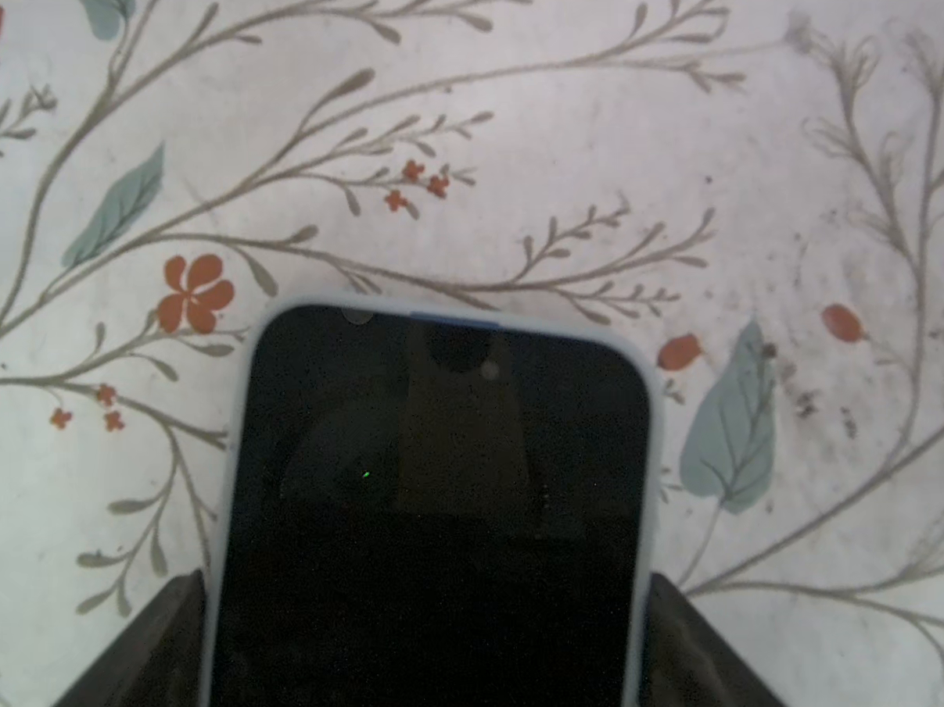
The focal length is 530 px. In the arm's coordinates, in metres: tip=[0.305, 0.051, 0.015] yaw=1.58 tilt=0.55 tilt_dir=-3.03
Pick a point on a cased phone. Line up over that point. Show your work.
Cased phone: at (428, 459)
Going straight down, the gripper lands at: (413, 603)
Error right in the picture ≈ 0.002 m
Error up in the picture ≈ 0.025 m
Picture right, in the arm's axes = (cos(yaw), sin(yaw)) = (cos(1.58), sin(1.58)) = (-0.009, 1.000)
Picture up, in the arm's axes = (-sin(yaw), cos(yaw)) = (-1.000, -0.009)
Move = error right × picture right + error up × picture up = 0.002 × (-0.009, 1.000) + 0.025 × (-1.000, -0.009) = (-0.025, 0.002) m
Goal = tip + move = (0.305, 0.051) + (-0.025, 0.002) = (0.280, 0.053) m
Distance to move = √((-0.025)² + 0.002²) = 0.025 m
Already lined up (within 0.02 m)? 0.025 ≥ 0.02, so no
